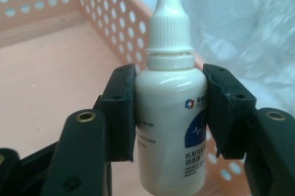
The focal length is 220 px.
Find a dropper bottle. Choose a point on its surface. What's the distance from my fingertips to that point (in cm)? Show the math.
Where the fingertips would meet: pixel (167, 87), depth ≈ 10.8 cm
Dropper bottle: pixel (169, 101), depth ≈ 8.9 cm
Forward = object depth - fingertip depth = 8.9 - 10.8 = -1.9 cm
Right of the fingertips ≈ 0.0 cm
Down from the fingertips ≈ 0.6 cm
Distance = √(forward² + right² + down²) = √((-1.9)² + 0.0² + 0.6²) = 2.0 cm
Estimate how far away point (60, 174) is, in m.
0.053
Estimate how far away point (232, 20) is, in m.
0.303
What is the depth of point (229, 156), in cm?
8.5
